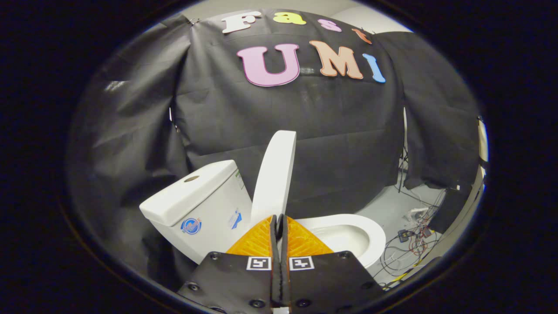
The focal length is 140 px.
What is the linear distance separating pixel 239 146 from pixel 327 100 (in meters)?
0.511

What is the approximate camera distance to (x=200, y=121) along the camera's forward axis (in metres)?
0.566

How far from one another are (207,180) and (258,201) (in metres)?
0.180

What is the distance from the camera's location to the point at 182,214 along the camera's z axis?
0.586 feet

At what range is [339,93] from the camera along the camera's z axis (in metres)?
0.632

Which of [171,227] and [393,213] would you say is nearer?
[171,227]

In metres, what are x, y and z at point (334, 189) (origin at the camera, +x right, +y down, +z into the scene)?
(0.302, 0.178, 0.781)

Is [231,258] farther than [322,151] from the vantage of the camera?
No

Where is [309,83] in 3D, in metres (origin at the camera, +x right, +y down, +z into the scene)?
(0.133, -0.450, 0.592)

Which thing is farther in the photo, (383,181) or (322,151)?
(383,181)

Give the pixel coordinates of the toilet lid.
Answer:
(275, 172)

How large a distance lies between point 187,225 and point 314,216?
30.41 inches

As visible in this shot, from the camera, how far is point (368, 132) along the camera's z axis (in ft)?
2.371

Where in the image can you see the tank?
[196, 205]

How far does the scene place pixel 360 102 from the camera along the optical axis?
2.187 feet

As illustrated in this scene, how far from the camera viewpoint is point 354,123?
692 mm

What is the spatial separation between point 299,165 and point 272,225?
59.7cm

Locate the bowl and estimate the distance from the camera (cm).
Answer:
[348, 235], 34.8 cm

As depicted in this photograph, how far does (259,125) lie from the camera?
62.6 cm

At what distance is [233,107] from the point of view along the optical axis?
585 mm
